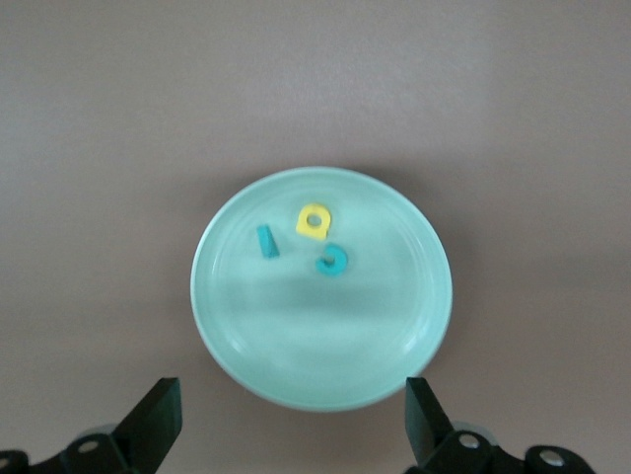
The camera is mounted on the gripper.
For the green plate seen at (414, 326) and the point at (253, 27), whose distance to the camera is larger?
The green plate seen at (414, 326) is farther.

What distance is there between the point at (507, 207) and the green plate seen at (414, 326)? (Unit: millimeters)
They're about 116 mm apart.

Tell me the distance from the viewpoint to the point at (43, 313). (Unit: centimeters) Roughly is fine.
33 cm, roughly.

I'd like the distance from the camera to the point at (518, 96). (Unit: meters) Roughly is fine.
Maybe 0.27 m.

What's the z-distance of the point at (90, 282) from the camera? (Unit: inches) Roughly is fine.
13 in from the camera.

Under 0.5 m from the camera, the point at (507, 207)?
Yes

